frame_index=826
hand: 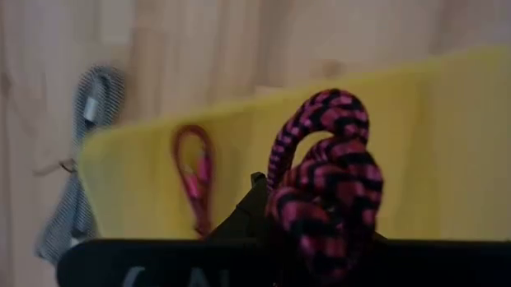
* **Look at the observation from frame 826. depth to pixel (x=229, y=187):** 0.223 m
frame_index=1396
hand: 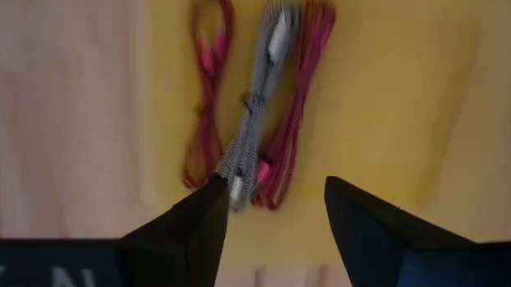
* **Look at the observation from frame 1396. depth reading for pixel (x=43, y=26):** 0.184 m
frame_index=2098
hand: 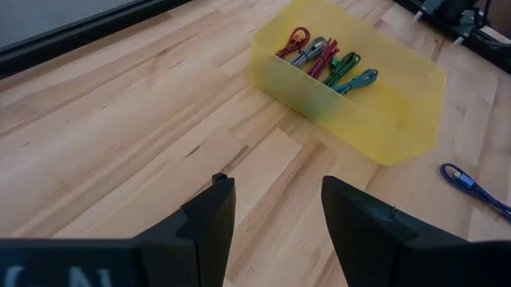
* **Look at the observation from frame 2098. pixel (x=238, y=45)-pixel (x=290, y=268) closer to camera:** pixel (x=290, y=268)
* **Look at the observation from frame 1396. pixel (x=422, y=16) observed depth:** 0.206 m
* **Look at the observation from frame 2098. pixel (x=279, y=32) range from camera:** 0.395 m
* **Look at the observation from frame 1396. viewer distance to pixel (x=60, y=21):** 0.183 m
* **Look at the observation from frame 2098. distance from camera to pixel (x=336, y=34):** 0.429 m
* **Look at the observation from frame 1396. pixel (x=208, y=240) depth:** 0.075 m
